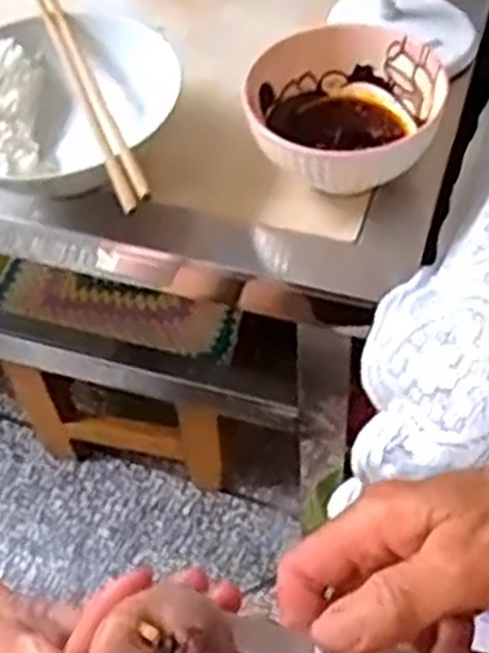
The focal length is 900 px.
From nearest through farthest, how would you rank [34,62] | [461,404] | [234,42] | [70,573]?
1. [461,404]
2. [34,62]
3. [234,42]
4. [70,573]

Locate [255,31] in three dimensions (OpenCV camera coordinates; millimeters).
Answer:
(8, -215, 646)

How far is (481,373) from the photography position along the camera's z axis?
0.434 metres

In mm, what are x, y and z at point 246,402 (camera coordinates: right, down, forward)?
(1, 60, 720)

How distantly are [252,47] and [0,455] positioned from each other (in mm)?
598

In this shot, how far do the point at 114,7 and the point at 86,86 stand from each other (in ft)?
0.695

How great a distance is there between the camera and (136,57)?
0.557m

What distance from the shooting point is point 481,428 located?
1.410ft

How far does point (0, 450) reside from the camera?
1.042 metres

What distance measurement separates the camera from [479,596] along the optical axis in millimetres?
305

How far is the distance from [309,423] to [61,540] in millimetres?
403

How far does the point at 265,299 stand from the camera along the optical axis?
0.533 m

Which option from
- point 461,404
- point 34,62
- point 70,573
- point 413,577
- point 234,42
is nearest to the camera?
point 413,577

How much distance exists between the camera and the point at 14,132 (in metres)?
0.548

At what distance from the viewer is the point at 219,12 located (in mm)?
657

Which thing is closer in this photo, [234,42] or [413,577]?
[413,577]

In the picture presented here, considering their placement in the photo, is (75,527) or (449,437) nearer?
(449,437)

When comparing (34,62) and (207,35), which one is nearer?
(34,62)

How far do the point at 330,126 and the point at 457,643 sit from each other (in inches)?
13.16

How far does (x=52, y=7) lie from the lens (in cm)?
56.5

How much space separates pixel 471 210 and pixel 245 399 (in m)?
0.229

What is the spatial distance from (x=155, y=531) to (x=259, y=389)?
1.078 feet

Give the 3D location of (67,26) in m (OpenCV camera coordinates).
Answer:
(-0.111, -0.189, 0.558)
